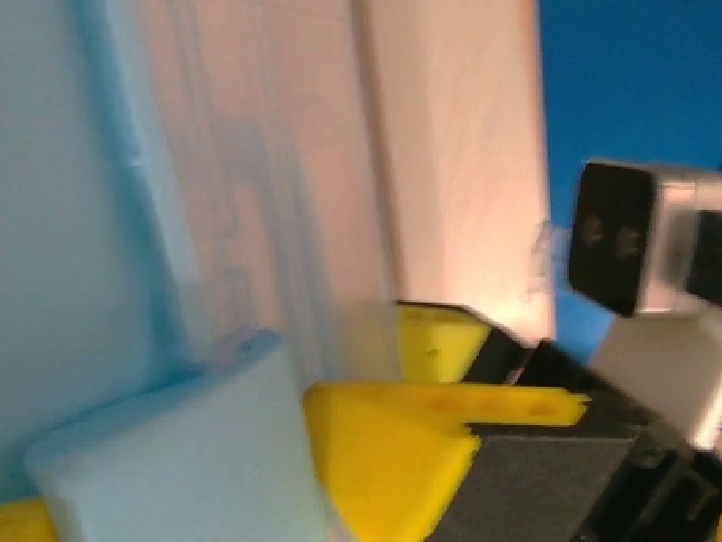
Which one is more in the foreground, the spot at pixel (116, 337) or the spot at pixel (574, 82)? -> The spot at pixel (116, 337).
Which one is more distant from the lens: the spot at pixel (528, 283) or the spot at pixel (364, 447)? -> The spot at pixel (528, 283).
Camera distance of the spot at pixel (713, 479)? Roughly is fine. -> 150 millimeters.
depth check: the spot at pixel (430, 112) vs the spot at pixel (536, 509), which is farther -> The spot at pixel (430, 112).
